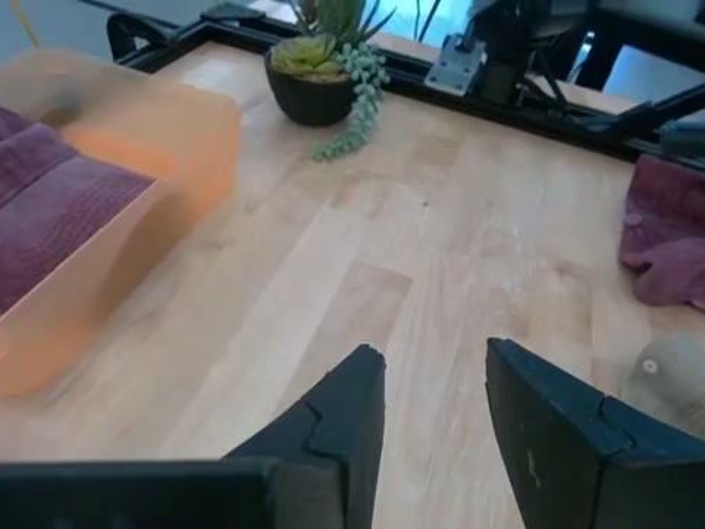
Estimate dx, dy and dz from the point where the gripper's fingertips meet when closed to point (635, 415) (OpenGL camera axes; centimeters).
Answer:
(2.2, -0.2, 4.3)

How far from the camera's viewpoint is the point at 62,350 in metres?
0.281

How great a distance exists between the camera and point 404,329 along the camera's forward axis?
0.328 metres

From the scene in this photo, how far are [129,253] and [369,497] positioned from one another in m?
0.271

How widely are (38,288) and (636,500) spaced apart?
268 millimetres

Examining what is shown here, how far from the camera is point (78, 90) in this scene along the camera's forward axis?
0.424 metres

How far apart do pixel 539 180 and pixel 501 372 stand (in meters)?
0.430

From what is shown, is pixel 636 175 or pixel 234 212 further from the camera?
pixel 636 175

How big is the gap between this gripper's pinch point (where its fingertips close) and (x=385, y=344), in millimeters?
213

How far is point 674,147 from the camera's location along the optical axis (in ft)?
1.162

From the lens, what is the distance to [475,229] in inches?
16.14

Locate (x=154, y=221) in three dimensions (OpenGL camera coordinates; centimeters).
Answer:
(-12.9, 2.8, -32.1)

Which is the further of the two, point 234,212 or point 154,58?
point 154,58

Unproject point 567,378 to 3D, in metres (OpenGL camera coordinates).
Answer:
(0.037, -0.020, -0.079)

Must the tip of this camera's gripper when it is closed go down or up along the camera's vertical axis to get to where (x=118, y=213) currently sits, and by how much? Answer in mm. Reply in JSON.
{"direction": "up", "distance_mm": 49}

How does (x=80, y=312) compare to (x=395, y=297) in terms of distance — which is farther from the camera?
(x=395, y=297)

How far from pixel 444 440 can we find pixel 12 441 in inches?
9.07

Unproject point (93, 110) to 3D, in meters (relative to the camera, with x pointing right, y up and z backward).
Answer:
(-0.225, 0.133, -0.430)

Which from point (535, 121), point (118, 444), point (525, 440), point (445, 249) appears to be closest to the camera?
point (525, 440)

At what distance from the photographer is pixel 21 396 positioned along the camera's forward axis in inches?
10.77

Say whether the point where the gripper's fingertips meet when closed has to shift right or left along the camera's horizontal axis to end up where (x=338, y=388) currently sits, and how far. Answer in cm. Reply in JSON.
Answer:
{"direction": "left", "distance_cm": 2.0}

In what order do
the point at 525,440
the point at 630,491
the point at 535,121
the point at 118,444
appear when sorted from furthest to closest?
the point at 535,121 → the point at 118,444 → the point at 525,440 → the point at 630,491

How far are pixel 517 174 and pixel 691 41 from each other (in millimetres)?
488

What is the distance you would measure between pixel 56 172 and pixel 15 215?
38mm

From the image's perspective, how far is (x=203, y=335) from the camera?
0.311m

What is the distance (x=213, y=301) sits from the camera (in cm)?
32.9

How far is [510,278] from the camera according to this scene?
37.2 centimetres
